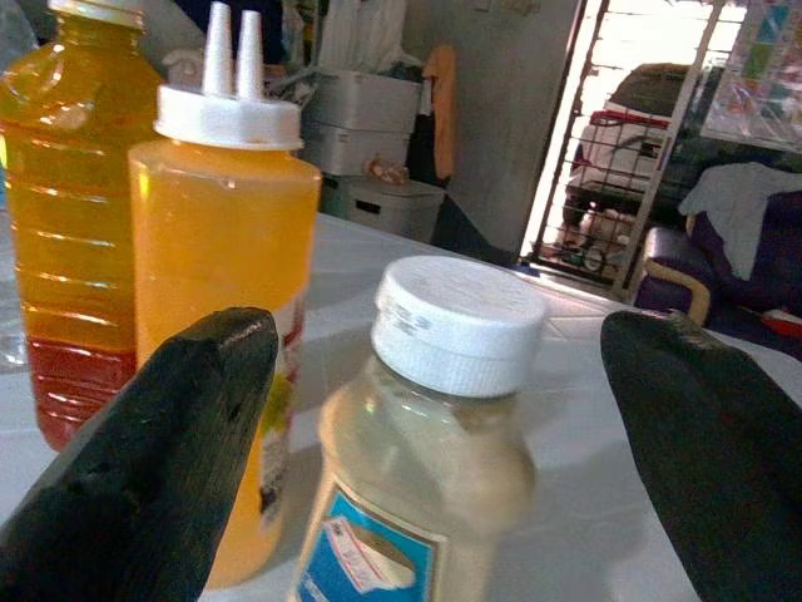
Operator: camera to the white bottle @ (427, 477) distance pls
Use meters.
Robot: 0.114 meters
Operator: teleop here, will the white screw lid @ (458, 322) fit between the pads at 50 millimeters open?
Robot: yes
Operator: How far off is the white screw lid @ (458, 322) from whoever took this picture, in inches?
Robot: 4.1 inches
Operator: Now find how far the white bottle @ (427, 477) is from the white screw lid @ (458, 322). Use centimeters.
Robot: 3.7 centimeters
